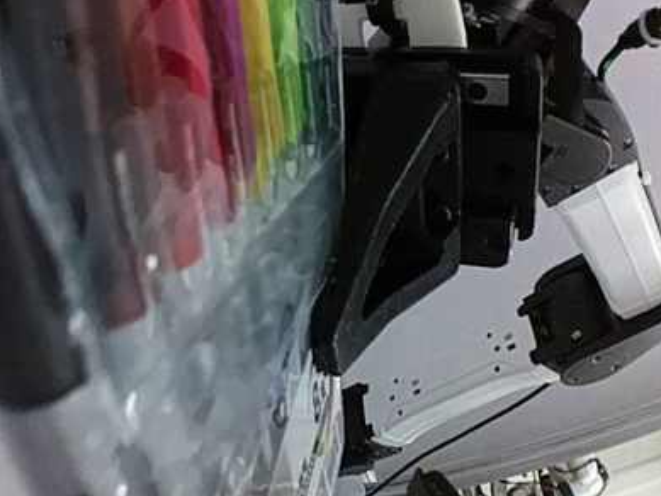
### What's the distance to the point at <510, 308> from the camera position? Round it.
roughly 0.74 m

### How much more remote from the camera is the point at <617, 67> than the point at <417, 481>? Round it.
roughly 0.49 m

### Compute the depth of the point at <432, 116> in camera coordinates. Round it.
roughly 0.14 m

### Need depth of the point at <590, 16> from the camera. Round it.
roughly 0.55 m

### Could you figure out which of the point at <388, 279> and the point at <634, 62> is farther away?
the point at <634, 62>

### what's the real distance the point at <617, 67> to the point at <388, 279>
Round it.
roughly 0.57 m

